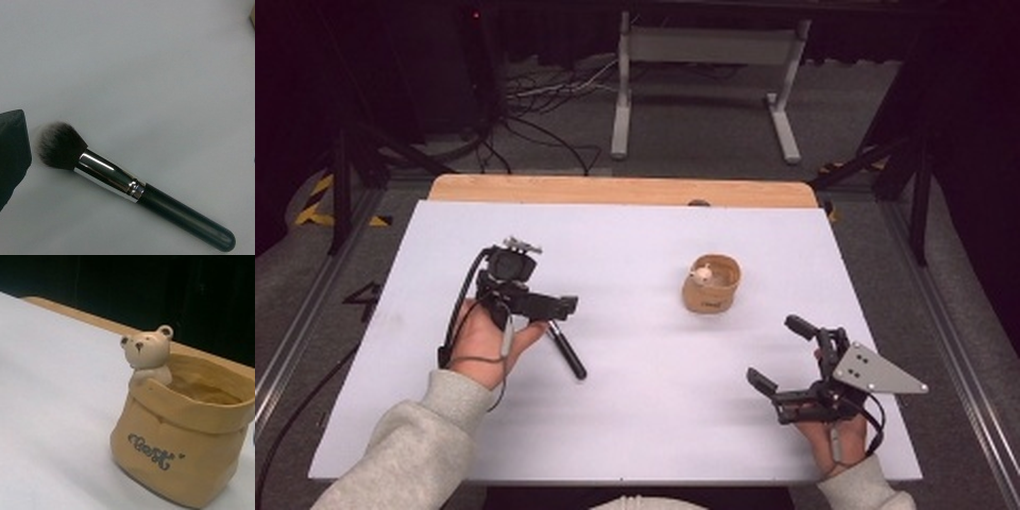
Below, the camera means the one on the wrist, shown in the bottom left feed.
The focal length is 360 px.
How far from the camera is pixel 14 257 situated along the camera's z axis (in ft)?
4.738

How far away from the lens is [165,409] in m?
0.227

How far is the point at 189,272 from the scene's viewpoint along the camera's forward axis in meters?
1.593

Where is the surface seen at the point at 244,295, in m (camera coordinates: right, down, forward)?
(0.594, -0.459, 2.041)

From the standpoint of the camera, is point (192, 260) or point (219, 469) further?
point (192, 260)

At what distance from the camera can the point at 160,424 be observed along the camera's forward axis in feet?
0.762

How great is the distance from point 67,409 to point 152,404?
126 mm

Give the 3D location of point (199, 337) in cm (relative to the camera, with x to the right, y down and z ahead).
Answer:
(35.5, -23.5, 197.7)

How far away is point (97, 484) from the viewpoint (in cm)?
25.3

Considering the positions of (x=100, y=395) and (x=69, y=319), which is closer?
(x=100, y=395)

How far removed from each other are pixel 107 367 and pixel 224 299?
1798mm

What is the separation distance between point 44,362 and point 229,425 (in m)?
0.255

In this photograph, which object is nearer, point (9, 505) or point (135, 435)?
point (9, 505)

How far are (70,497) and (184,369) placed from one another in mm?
121

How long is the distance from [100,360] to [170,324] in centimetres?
131.2

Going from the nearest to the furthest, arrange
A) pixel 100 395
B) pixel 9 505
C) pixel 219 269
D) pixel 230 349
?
pixel 9 505
pixel 100 395
pixel 219 269
pixel 230 349

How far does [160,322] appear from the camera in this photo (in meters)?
1.720

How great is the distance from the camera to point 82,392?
37.0 cm

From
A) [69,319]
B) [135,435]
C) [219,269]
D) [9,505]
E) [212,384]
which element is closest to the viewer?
[9,505]

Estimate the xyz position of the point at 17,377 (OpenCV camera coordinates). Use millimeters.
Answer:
(-117, -5, 374)

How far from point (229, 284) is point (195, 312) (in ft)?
1.374

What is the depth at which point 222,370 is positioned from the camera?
0.268 meters

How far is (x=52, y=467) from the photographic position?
0.260m
